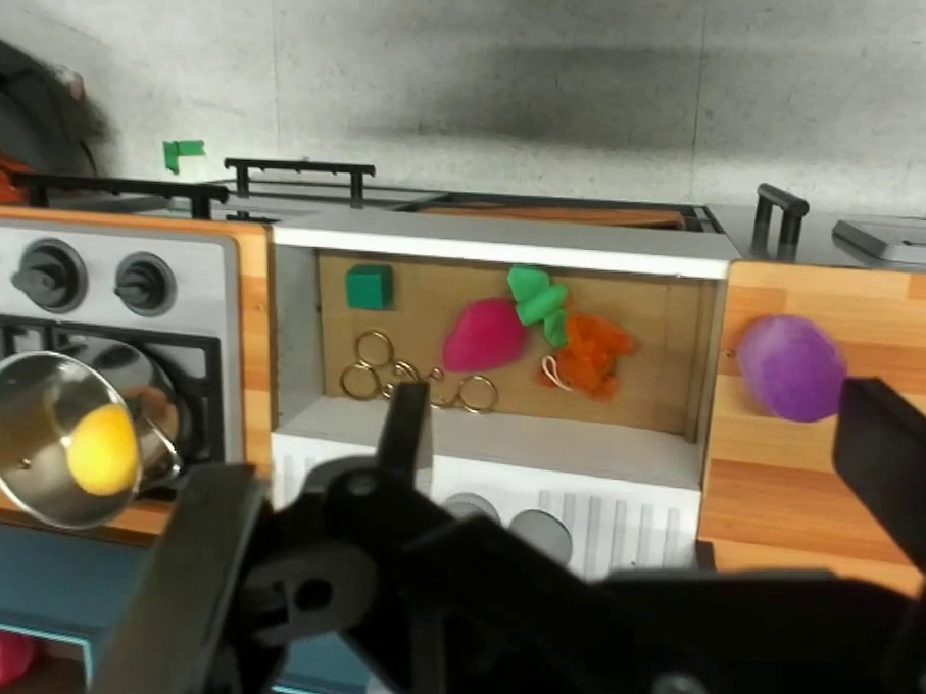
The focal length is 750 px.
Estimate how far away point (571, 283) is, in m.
0.603
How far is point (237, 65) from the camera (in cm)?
114.2
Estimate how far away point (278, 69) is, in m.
1.130
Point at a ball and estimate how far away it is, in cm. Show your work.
Position in the image: (790, 368)
Edges: (777, 417), (802, 318)
Size in the image = √((802 − 777)² + (417 − 318)²) = 102 px
Physical size ≈ 6.3 cm
Distance = focal length × physical size / size in the image = 750 × 6.3 / 102 = 46.3 cm
